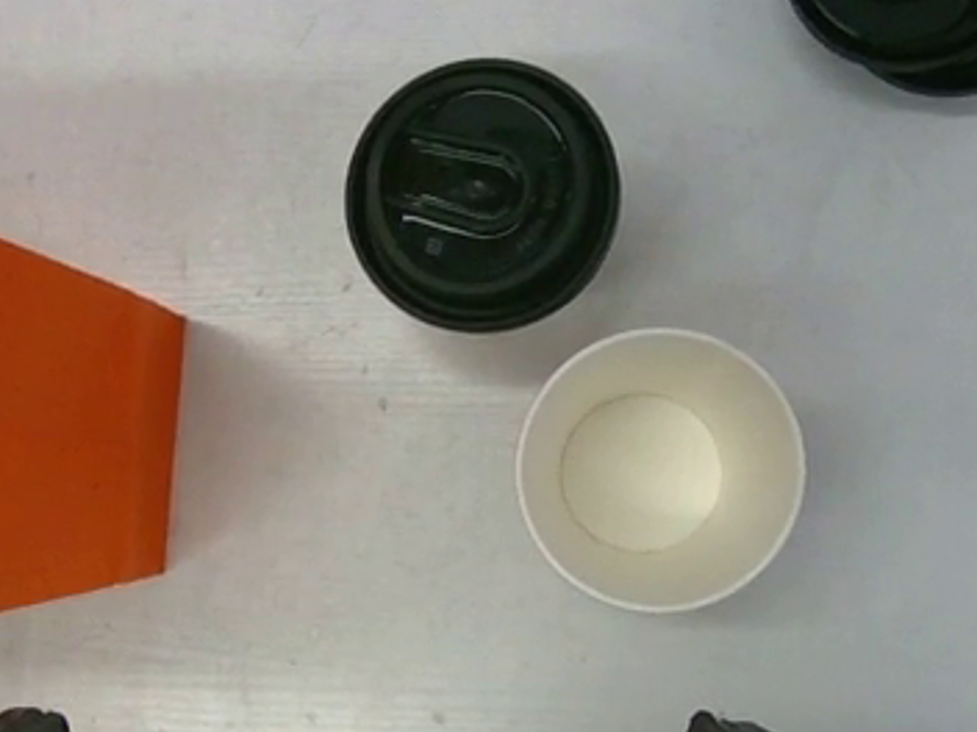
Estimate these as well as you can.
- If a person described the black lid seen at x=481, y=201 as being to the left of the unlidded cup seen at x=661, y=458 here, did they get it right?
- Yes
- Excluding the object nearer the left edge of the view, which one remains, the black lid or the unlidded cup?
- The unlidded cup
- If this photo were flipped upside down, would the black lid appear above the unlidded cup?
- No
